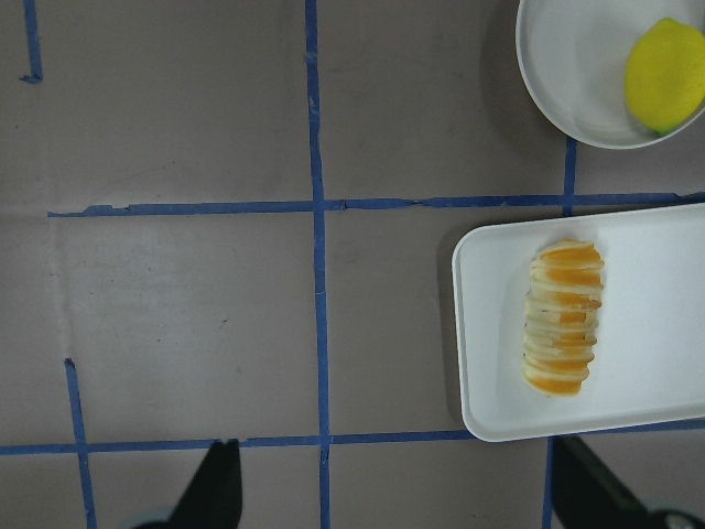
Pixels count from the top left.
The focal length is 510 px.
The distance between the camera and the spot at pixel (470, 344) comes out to 50.6 centimetres.
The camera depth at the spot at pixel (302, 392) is 51.3 centimetres.
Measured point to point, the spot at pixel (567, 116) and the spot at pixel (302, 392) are 36.3 centimetres apart.
